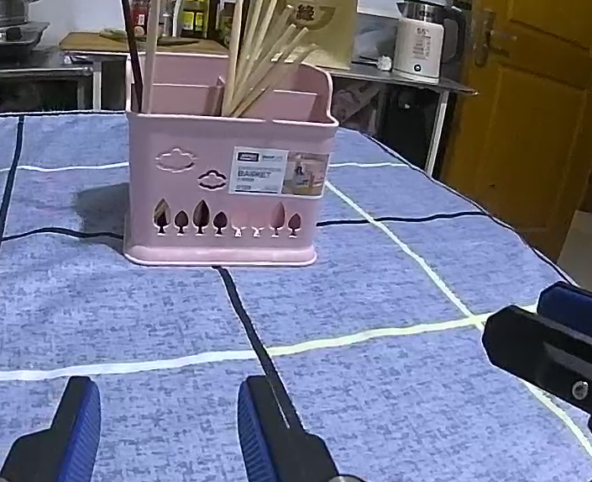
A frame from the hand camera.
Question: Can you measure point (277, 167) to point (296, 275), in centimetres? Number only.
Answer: 7.8

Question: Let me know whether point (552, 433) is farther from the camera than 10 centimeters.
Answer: Yes

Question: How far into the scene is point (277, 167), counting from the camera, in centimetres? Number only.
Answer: 35.7

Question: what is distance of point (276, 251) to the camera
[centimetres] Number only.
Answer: 38.8

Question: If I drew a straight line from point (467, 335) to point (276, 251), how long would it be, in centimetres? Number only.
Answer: 15.4

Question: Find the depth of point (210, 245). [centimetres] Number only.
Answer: 37.2

